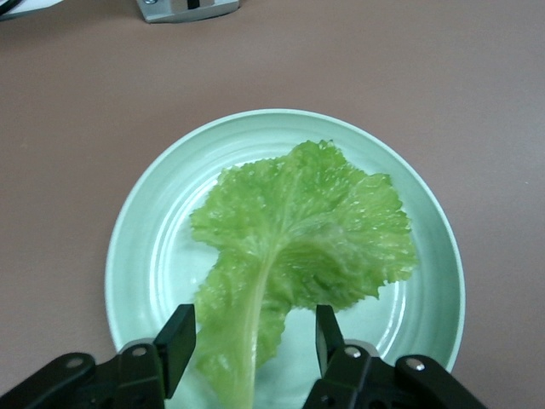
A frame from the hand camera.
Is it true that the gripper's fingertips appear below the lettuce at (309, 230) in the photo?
Yes.
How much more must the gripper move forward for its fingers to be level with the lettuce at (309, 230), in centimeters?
3.0 cm.
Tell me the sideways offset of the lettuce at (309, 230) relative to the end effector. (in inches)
1.2 in to the right.
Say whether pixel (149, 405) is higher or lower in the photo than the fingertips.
Lower.
